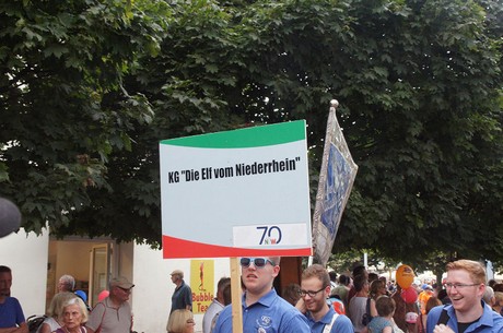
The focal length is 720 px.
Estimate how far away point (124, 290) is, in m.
7.178
